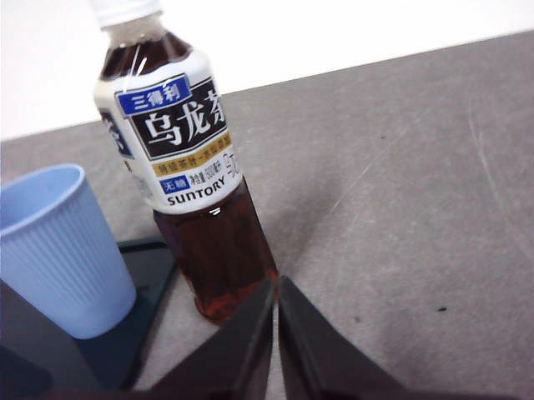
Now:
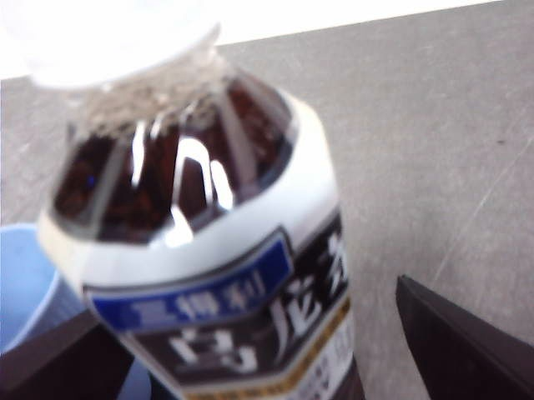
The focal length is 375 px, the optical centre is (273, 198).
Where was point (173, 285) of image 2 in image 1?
[146, 87]
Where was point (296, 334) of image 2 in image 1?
[198, 131]
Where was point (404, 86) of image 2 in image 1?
[322, 113]
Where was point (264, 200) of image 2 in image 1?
[177, 63]
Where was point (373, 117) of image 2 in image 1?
[299, 133]
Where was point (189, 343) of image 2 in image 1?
[153, 123]
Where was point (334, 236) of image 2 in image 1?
[211, 92]
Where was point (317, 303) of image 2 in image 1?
[207, 122]
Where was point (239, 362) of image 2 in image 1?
[174, 136]
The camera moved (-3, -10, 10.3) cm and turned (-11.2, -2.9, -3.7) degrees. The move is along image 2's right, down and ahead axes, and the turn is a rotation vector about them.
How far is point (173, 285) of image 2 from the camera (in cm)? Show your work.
Match in image 1: (146, 87)
Lens distortion: small
Without the rotation = (146, 87) rotated by (11.2, 2.9, 3.7) degrees = (168, -4)
Parallax in y = -4 - 285 = -289 px
Pixels from centre = -4 - 198 = -202 px
Depth = (focal length · move down - pixels from centre · move ahead) / parallax = (375 · (-10) - (-202) · 10.3) / (-289) = (-3750 - (-2080.6)) / (-289) = -1669.4 / (-289) = 5.8 cm
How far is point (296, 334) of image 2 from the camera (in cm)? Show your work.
Match in image 1: (198, 131)
Lens distortion: small
Without the rotation = (198, 131) rotated by (11.2, 2.9, 3.7) degrees = (221, 48)
Parallax in y = 48 - 334 = -286 px
Pixels from centre = 48 - 198 = -150 px
Depth = (focal length · move down - pixels from centre · move ahead) / parallax = (375 · (-10) - (-150) · 10.3) / (-286) = (-3750 - (-1545)) / (-286) = -2205 / (-286) = 7.7 cm
